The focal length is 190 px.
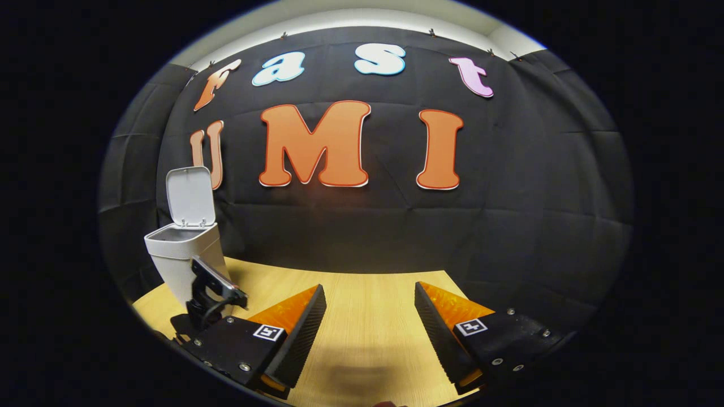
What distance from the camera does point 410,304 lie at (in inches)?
17.51

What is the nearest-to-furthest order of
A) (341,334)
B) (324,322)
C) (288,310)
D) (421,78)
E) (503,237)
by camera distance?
(288,310), (341,334), (324,322), (421,78), (503,237)

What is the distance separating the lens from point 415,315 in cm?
39.9

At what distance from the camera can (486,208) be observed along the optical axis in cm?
55.8

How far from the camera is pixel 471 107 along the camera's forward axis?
0.48 metres

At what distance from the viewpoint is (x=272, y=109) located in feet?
1.52

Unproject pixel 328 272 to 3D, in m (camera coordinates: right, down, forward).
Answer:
(-0.127, 0.270, 0.623)

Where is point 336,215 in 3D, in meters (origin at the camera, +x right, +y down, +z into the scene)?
(-0.082, 0.022, 0.557)

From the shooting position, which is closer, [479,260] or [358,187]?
[358,187]

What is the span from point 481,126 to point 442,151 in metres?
0.23

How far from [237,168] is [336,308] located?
0.61 m

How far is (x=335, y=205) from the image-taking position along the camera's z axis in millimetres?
548

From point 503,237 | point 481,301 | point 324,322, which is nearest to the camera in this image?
point 324,322

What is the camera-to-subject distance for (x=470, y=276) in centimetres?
63.2

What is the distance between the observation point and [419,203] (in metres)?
0.55

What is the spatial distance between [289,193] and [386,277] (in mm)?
467

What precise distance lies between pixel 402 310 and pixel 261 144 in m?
0.72

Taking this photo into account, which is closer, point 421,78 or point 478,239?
point 421,78

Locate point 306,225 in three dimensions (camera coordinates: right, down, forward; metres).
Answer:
(-0.185, 0.063, 0.568)

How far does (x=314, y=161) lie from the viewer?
50.7 centimetres

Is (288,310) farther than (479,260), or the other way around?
(479,260)

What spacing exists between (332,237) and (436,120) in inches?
21.80

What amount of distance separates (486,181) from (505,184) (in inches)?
4.19
